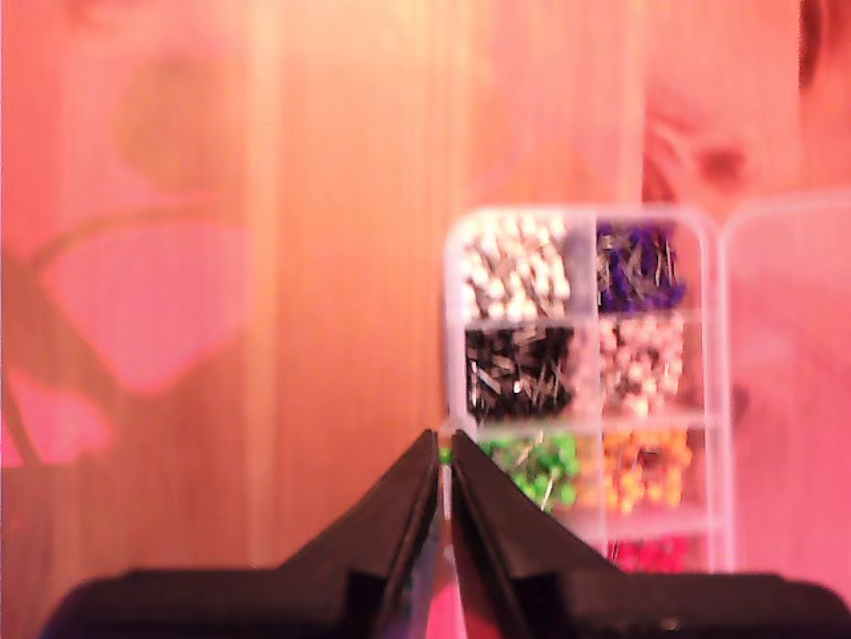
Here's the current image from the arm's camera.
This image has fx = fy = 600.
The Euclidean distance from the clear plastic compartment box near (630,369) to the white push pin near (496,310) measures 4 centimetres.
